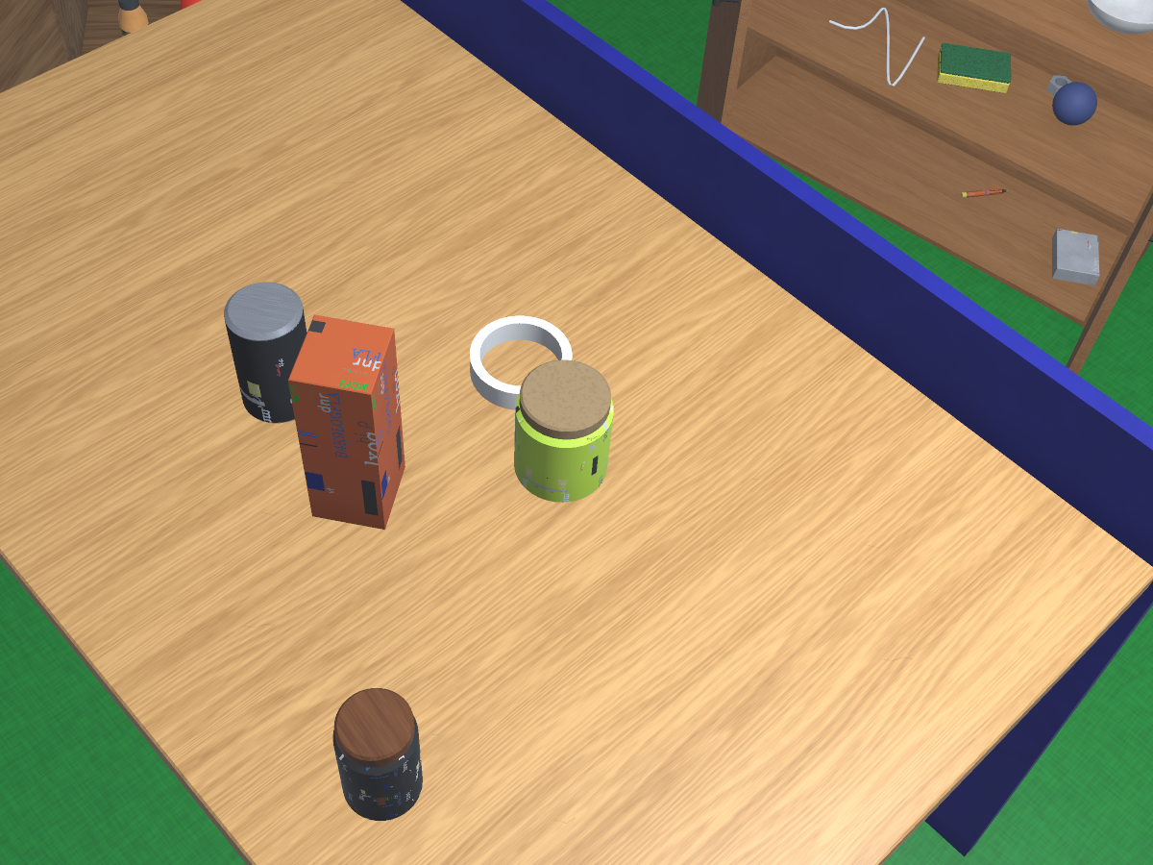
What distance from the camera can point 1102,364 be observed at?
2247 millimetres

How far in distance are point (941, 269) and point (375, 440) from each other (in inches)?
58.64

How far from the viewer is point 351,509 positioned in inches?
47.09

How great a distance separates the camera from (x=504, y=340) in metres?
1.345

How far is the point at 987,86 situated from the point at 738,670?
1.451 m

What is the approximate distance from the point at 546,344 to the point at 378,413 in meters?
0.280

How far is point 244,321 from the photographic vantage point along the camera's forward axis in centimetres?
118.5

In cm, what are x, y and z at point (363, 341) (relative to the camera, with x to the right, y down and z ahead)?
(-16.5, -7.0, 109.4)

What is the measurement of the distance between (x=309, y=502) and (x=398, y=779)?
0.288 metres

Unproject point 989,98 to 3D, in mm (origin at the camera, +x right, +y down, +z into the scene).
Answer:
(662, -536, 2270)

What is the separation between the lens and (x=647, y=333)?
1.362 meters

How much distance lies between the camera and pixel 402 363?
1324mm

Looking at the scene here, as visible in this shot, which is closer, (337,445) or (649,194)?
(337,445)

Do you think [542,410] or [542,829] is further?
[542,410]

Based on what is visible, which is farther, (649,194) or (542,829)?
(649,194)

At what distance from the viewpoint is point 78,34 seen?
7.384 feet

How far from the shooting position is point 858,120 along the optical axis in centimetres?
256.1

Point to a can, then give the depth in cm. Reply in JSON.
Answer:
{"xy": [265, 346], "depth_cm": 118.6}
